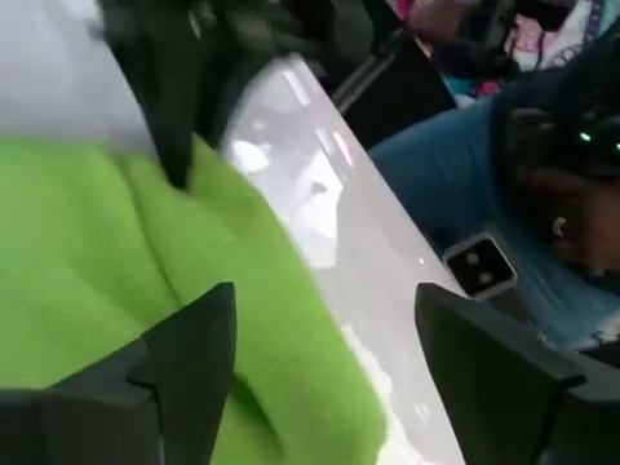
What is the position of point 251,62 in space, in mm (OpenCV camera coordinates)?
(-27, -77, 188)

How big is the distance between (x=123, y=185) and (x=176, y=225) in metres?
0.03

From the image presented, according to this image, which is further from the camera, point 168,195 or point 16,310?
point 168,195

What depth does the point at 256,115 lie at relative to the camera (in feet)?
0.89

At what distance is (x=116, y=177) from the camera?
0.560ft

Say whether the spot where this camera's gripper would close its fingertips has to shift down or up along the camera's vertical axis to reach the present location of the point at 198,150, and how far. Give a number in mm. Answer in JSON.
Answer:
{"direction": "up", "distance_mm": 58}

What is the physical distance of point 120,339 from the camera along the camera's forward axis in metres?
0.14

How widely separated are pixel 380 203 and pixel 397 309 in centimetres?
8.9

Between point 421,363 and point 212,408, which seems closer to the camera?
point 212,408

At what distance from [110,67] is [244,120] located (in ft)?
0.27

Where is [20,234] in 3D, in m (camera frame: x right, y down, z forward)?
(-0.100, 0.001, 0.139)

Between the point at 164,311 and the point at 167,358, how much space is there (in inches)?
3.93

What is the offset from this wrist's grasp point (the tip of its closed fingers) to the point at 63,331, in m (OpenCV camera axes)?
(-0.087, 0.012, 0.023)

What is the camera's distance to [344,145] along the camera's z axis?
332 mm

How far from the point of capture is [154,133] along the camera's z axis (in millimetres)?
181

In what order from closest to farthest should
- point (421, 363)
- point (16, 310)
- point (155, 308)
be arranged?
point (16, 310), point (155, 308), point (421, 363)

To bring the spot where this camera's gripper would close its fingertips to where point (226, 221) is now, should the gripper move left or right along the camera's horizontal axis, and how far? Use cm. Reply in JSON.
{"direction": "left", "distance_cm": 4.0}

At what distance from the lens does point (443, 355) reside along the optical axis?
9.4 cm

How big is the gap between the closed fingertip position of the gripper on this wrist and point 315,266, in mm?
129

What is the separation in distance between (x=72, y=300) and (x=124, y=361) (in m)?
0.09

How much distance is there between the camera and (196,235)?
0.543 feet

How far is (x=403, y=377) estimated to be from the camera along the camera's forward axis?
0.800ft

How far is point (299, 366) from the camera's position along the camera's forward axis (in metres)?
0.14

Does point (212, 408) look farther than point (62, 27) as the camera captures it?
No

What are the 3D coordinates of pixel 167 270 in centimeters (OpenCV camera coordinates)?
(-5.6, 1.5, 16.2)

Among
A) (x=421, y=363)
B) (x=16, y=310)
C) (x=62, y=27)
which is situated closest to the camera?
(x=16, y=310)

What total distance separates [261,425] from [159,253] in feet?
0.25
